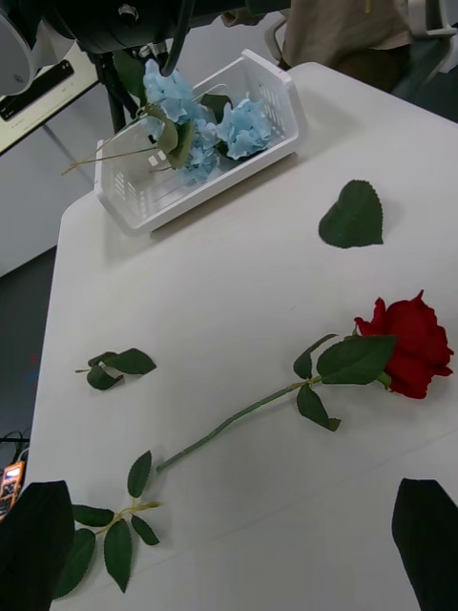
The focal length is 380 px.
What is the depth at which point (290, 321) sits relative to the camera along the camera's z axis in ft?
1.447

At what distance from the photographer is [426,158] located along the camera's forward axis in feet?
1.672

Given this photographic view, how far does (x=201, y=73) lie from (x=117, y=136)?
164.0cm

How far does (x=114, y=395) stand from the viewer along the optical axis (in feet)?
1.609

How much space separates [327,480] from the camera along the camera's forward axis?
318 millimetres

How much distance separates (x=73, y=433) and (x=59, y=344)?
190 millimetres

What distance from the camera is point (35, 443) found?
1.640ft

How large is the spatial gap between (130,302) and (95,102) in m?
1.950

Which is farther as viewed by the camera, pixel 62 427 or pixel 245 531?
pixel 62 427

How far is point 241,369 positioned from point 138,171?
0.600 m

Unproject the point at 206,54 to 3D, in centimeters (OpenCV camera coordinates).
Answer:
(-9.7, -139.7, 205.9)

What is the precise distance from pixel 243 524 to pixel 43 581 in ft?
0.926

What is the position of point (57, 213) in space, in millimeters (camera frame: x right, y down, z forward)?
(-1175, -660, 2636)

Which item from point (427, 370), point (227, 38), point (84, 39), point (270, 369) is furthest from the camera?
point (227, 38)

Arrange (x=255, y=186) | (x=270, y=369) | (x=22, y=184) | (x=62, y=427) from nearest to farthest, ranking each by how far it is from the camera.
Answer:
(x=270, y=369), (x=62, y=427), (x=255, y=186), (x=22, y=184)

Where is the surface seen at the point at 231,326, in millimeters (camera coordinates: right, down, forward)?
(9, 24, 477)

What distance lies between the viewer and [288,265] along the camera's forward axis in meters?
0.498

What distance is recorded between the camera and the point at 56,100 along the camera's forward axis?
1.689m

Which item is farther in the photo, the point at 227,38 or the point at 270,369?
the point at 227,38

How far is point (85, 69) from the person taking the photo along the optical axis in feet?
5.427

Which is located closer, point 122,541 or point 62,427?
point 122,541

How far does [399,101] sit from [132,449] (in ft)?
2.219

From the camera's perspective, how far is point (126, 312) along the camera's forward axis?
23.30 inches
